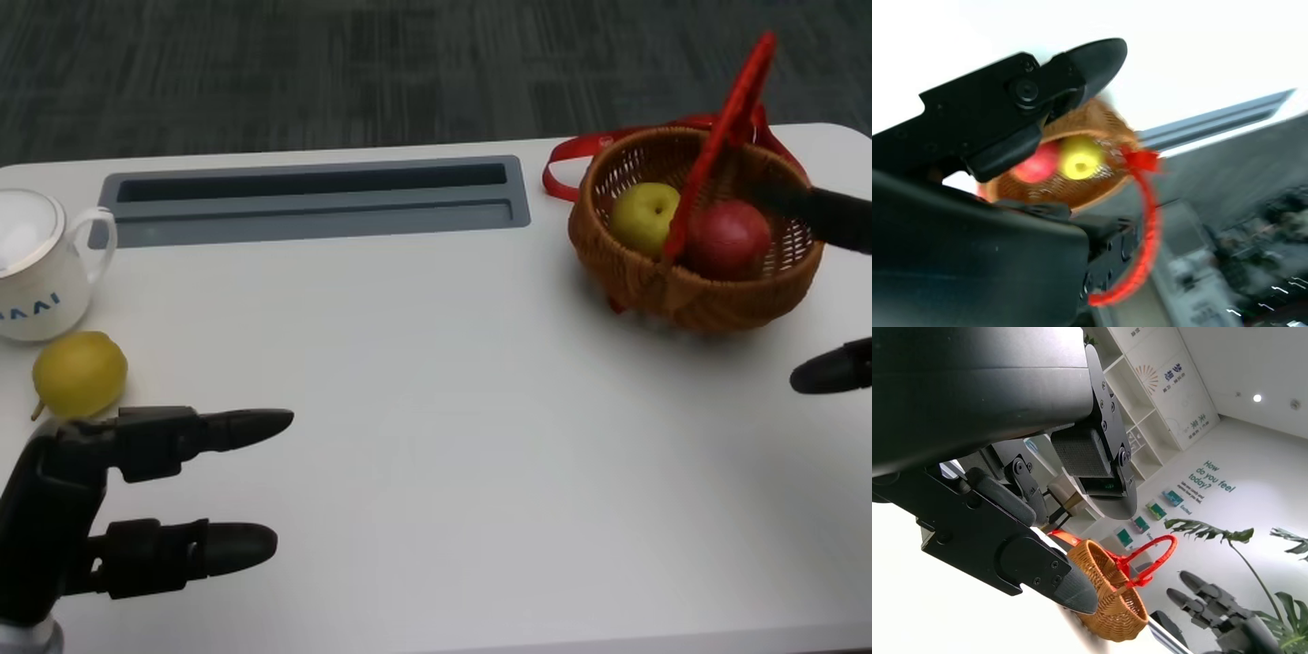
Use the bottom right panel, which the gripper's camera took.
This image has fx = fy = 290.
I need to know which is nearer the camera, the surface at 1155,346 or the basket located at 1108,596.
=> The basket located at 1108,596.
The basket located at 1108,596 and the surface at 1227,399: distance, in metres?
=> 3.859 metres.
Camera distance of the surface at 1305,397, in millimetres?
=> 2617 millimetres.
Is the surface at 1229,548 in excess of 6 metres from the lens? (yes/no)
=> No.
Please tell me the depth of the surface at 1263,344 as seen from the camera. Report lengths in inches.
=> 101.0 inches.
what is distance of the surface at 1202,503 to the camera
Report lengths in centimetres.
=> 336.6 centimetres.
